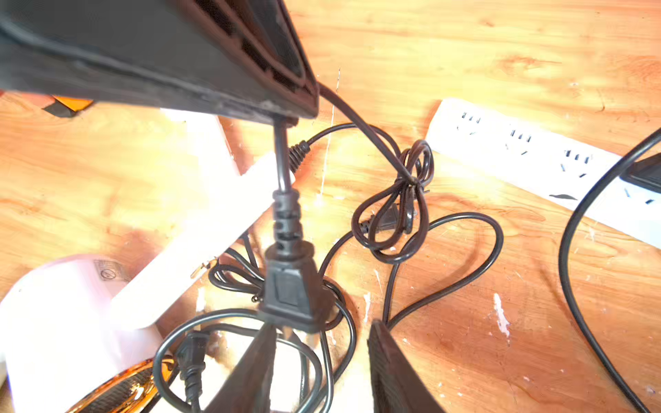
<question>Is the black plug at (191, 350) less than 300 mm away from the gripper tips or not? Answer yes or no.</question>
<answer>Yes</answer>
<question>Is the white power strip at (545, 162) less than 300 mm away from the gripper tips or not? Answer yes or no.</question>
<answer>Yes</answer>
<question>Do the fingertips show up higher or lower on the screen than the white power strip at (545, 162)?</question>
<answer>Lower</answer>
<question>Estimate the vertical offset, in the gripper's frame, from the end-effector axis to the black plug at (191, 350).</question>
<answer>Down 86 mm</answer>
